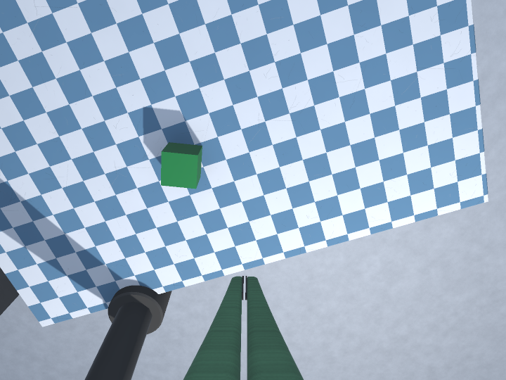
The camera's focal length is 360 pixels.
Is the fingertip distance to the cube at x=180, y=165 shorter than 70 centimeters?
yes
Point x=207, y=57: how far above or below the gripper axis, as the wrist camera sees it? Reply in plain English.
Offset is 10.9 centimeters up.
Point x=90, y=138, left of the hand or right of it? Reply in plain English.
Left!
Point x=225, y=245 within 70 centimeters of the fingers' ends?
yes
